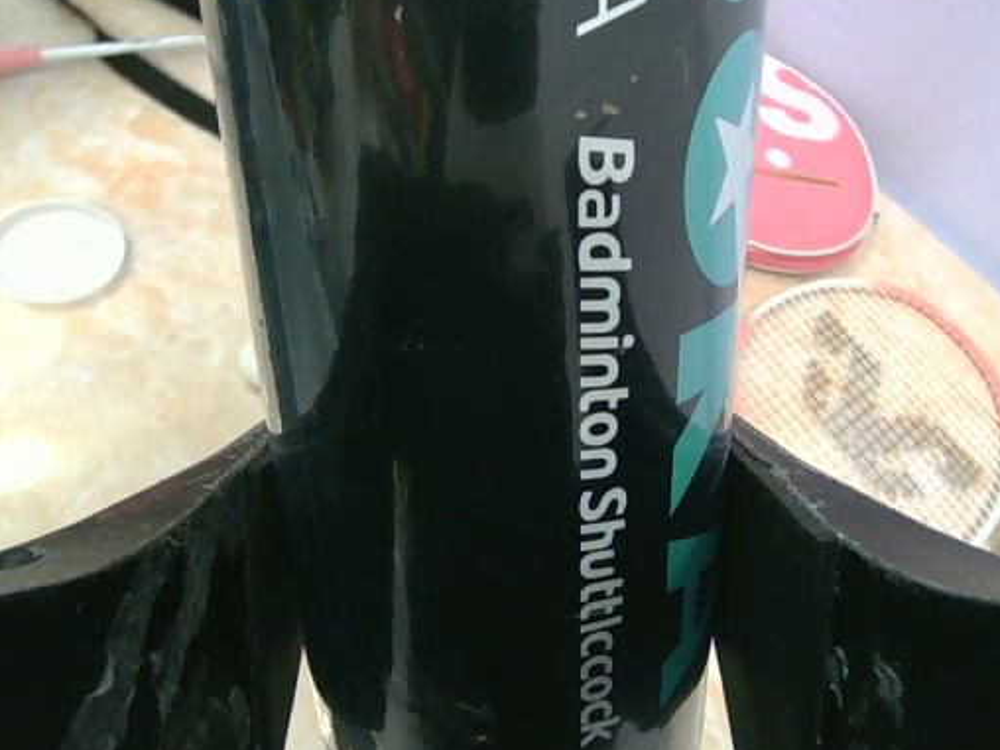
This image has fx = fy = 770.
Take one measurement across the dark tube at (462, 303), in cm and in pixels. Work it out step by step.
Actual size ≈ 5.8 cm
Opposite edges: (252, 303), (735, 303)
Apparent size = 735 - 252 = 483 px
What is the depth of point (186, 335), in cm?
39.8
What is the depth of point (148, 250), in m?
0.42
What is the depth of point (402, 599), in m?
0.09
